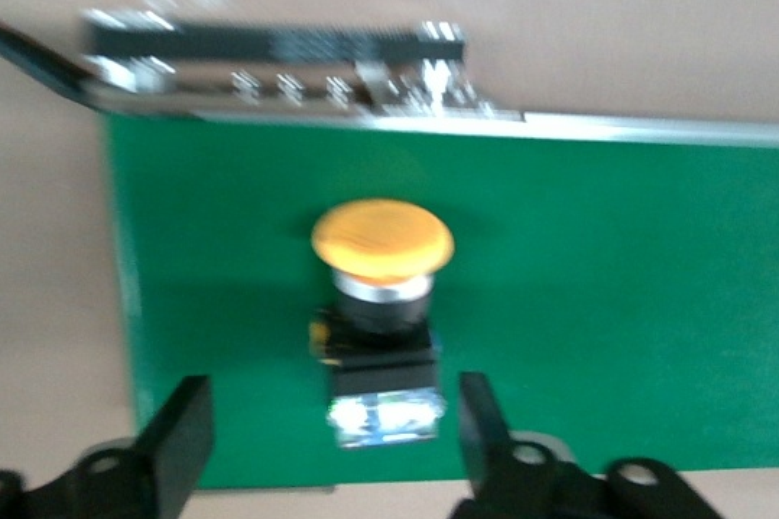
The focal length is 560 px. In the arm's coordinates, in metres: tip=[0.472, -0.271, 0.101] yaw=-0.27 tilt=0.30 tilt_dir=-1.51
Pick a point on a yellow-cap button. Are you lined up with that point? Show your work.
Yellow-cap button: pixel (382, 240)
Where the gripper would land: (334, 365)
Offset right in the image ≈ 0.016 m
Offset up in the image ≈ 0.039 m
Image right, in the arm's axes = (cos(yaw), sin(yaw)) = (cos(-0.27), sin(-0.27)) = (0.964, -0.267)
Image up, in the arm's axes = (-sin(yaw), cos(yaw)) = (0.267, 0.964)
Move = offset right × image right + offset up × image up = 0.016 × (0.964, -0.267) + 0.039 × (0.267, 0.964) = (0.026, 0.033) m
Target = tip + move = (0.472, -0.271) + (0.026, 0.033) = (0.498, -0.238) m
Distance to move = √(0.026² + 0.033²) = 0.042 m
Lined up (within 0.02 m)? 0.042 ≥ 0.02, so no
